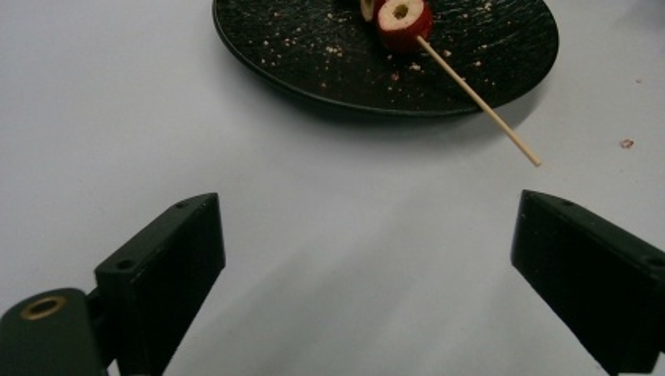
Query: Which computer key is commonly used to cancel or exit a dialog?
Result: the Escape key
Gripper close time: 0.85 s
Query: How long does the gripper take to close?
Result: The gripper takes 0.85 s to close.
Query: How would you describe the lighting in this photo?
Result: The lighting is rather dim and soft, with faint shadows on the white surface.
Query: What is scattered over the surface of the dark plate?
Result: small pale and reddish crumbs
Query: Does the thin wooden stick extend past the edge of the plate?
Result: Yes, one end of the stick extends past the plate's edge.
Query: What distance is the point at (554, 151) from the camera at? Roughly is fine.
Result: It's 18cm away.
